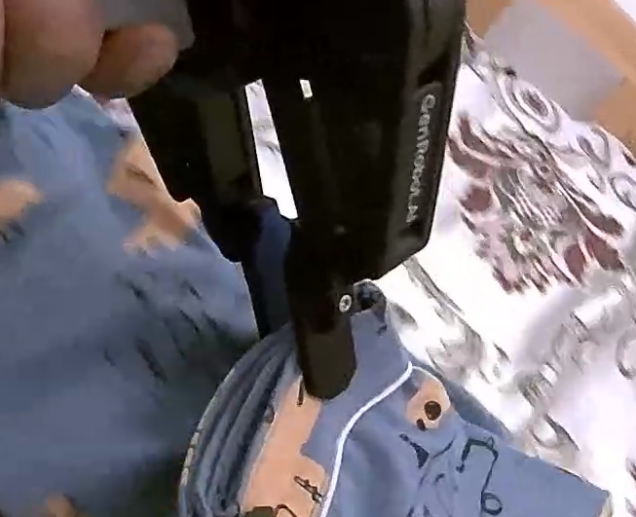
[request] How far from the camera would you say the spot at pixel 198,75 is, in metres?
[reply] 0.176m
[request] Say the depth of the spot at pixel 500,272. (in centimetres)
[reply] 45.2cm
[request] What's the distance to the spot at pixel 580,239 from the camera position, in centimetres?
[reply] 49.1cm
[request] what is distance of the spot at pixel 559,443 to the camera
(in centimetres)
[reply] 34.7cm
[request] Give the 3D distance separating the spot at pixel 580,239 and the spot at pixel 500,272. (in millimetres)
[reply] 84mm
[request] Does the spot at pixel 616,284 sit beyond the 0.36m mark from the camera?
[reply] Yes
